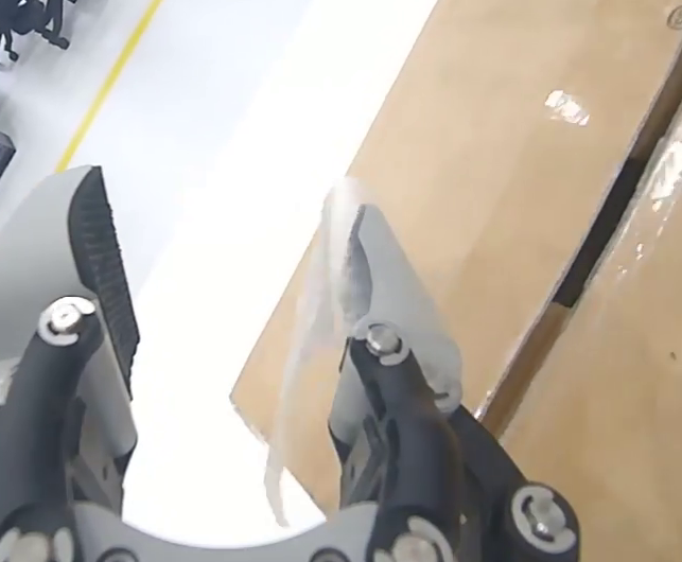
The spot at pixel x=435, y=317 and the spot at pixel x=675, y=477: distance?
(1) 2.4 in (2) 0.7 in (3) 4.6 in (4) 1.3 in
3
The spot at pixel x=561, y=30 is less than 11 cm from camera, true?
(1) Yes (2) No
2
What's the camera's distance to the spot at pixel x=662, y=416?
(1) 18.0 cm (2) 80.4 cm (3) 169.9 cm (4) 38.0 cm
1
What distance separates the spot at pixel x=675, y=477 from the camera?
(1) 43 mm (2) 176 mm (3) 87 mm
2
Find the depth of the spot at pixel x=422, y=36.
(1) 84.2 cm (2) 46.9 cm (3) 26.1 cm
3
